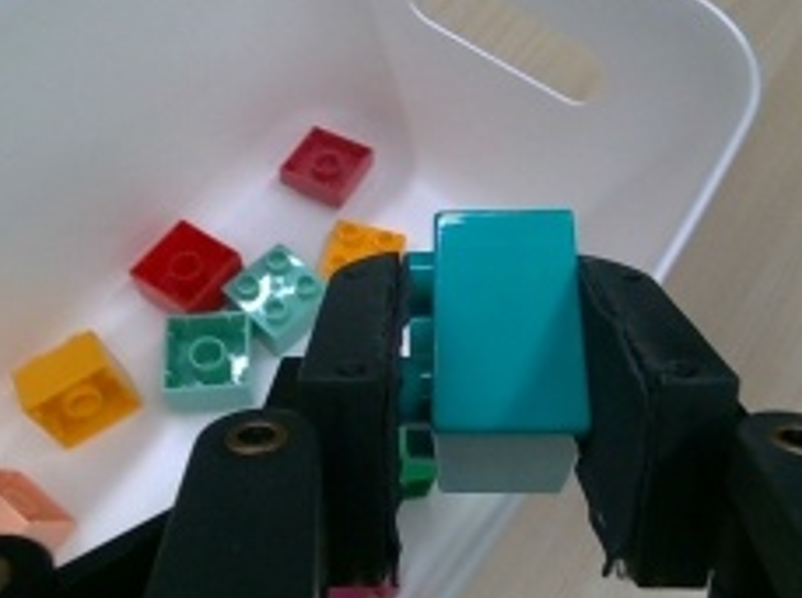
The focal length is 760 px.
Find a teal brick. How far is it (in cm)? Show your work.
Pixel: (506, 312)
Opposite edges: (509, 211), (509, 491)
Apparent size = 491 - 211 = 280 px
True size ≈ 3.6 cm
Distance = focal length · true size / apparent size = 760 · 3.6 / 280 = 9.8 cm
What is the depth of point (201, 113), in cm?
29.5
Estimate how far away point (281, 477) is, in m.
0.06
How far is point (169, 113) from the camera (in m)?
0.28
